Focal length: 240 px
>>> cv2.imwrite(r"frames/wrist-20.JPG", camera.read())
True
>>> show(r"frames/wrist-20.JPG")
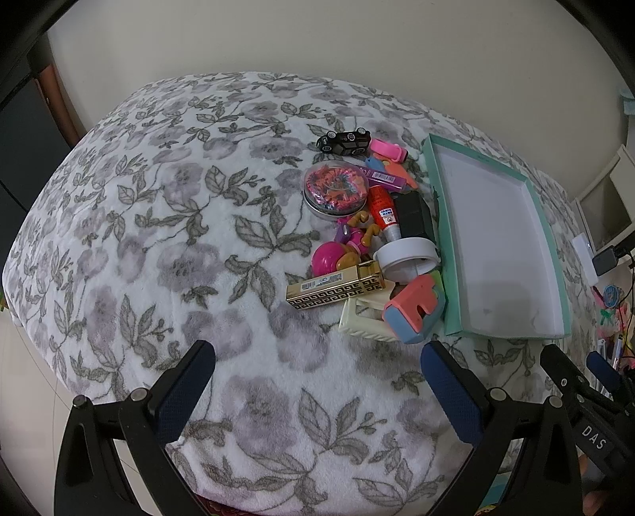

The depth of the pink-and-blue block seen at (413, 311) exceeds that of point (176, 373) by 9.4 cm.
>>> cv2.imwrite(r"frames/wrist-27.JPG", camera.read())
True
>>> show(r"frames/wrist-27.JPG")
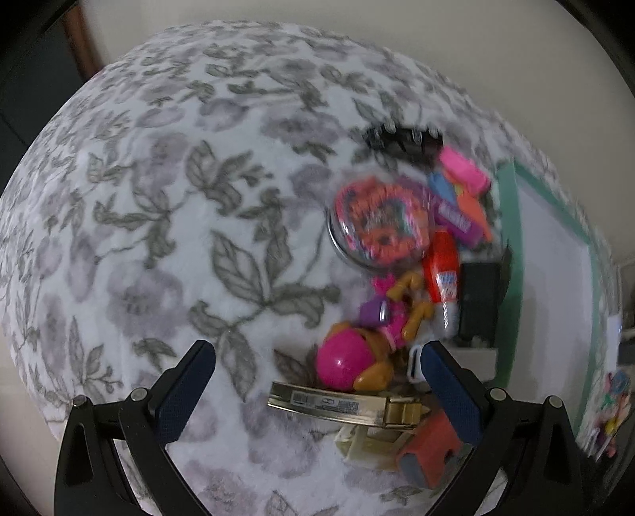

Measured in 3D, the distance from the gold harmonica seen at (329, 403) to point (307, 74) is 31.9 cm.
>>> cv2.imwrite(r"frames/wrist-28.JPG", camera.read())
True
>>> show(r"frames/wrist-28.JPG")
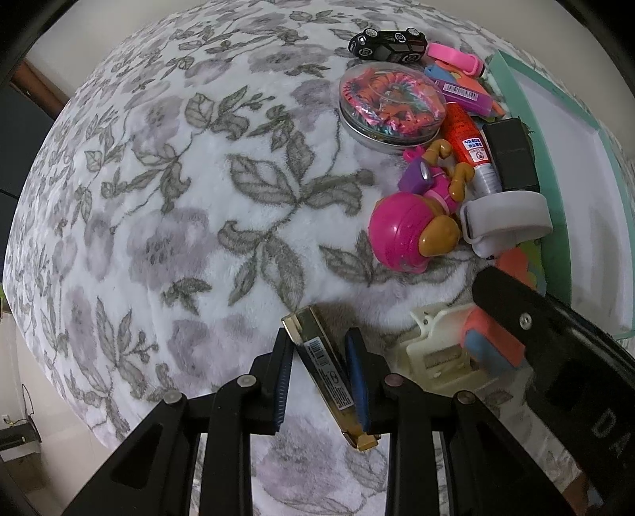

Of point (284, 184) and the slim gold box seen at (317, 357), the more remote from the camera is point (284, 184).
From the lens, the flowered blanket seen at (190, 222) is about 13.5 cm away.
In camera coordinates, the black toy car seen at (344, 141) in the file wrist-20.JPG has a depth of 27.5 cm.
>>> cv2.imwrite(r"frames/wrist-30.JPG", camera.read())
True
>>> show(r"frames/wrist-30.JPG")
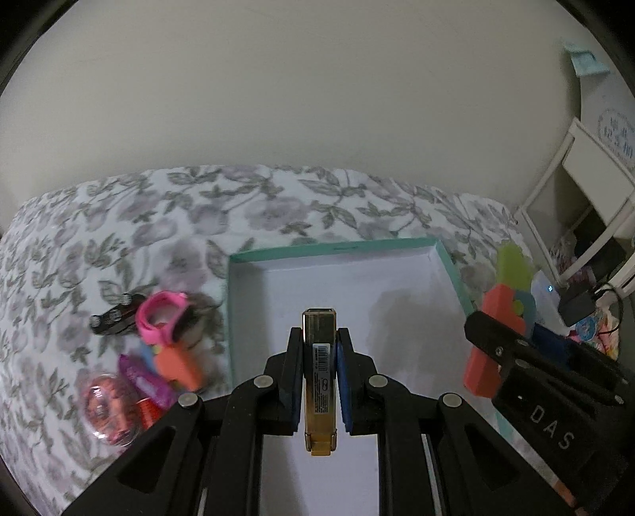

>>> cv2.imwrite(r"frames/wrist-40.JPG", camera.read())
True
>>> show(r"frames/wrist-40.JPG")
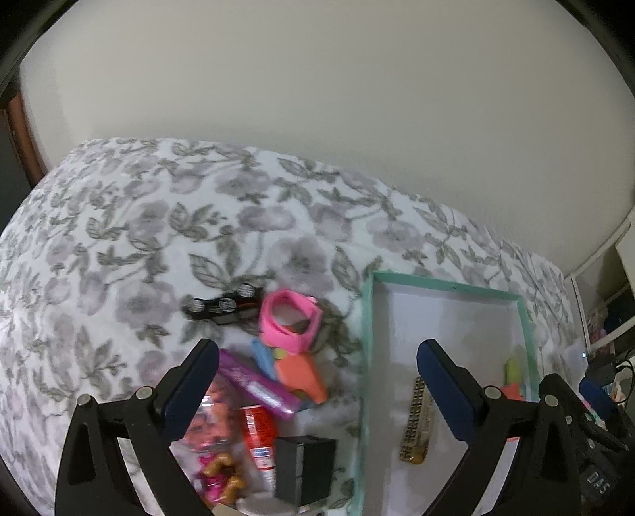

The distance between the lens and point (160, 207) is 26.2 cm.
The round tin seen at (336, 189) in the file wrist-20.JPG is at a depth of 24.2 cm.
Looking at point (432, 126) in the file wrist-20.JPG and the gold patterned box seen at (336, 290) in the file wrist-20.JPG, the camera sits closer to the gold patterned box seen at (336, 290) in the file wrist-20.JPG.
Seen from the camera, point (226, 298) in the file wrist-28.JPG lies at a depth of 12.8 cm.
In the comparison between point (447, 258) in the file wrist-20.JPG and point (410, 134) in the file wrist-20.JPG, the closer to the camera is point (447, 258) in the file wrist-20.JPG.
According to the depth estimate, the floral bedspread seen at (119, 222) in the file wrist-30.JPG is 25.6 cm from the camera.
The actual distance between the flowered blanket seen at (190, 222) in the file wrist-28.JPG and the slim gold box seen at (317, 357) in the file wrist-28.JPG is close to 10.9 cm.
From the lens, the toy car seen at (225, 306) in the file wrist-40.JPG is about 18.4 cm away.
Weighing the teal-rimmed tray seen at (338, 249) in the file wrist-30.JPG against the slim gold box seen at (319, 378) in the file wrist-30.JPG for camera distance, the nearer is the slim gold box.
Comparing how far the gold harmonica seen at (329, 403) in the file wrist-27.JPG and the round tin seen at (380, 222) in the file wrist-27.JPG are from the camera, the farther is the round tin.
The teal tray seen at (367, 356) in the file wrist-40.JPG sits 18.3 cm from the camera.
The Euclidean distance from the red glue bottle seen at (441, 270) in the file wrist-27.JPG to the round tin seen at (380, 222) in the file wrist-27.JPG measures 5.3 cm.
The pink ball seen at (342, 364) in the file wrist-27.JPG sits 11.2 cm from the camera.
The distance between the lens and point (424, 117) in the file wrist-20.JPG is 37.4 cm.
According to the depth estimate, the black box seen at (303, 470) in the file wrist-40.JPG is 11.8 cm from the camera.
